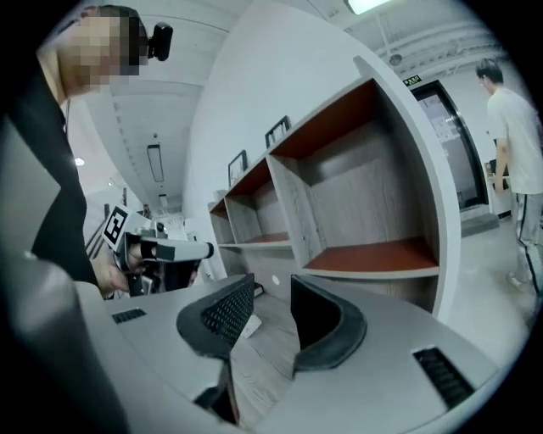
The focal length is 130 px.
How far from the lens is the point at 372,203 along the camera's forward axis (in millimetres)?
245

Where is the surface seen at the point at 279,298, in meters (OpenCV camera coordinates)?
(0.038, 0.427, 0.582)

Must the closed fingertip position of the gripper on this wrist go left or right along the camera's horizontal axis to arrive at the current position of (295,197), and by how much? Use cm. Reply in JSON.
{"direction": "right", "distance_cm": 6.5}

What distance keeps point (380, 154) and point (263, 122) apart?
43.0cm

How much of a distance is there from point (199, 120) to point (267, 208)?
58.01 inches

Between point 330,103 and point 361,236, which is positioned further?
point 361,236

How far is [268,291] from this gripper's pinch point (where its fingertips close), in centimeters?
65.4

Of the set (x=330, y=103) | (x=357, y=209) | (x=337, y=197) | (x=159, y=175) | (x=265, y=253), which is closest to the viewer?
(x=330, y=103)

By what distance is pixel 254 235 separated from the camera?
0.565m

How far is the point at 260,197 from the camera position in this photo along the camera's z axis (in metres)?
0.548

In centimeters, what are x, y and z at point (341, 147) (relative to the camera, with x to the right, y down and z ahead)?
(17.1, -16.5, 27.2)

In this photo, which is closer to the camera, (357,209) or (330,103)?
(330,103)

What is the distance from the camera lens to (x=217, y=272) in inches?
59.15

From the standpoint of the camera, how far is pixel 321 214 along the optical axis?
34.8 cm

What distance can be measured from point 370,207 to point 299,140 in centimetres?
21.8

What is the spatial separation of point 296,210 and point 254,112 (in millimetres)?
493

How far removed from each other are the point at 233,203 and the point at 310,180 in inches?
13.11

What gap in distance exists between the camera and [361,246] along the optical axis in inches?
10.60

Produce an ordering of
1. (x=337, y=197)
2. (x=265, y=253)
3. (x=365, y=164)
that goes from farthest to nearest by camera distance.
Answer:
1. (x=265, y=253)
2. (x=337, y=197)
3. (x=365, y=164)

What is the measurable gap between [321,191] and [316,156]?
0.328 ft

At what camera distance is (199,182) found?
1.378m

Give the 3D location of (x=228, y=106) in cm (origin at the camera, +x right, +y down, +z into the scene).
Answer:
(-26.9, -67.5, 63.4)

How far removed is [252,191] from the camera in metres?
0.561

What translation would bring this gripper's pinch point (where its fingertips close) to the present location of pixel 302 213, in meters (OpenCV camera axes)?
(0.082, -0.057, 0.205)

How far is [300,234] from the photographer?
0.953 ft

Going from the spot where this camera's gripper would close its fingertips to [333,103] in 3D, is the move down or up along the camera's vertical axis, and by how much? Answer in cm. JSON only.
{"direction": "up", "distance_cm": 22.9}

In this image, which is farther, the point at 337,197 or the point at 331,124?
the point at 337,197
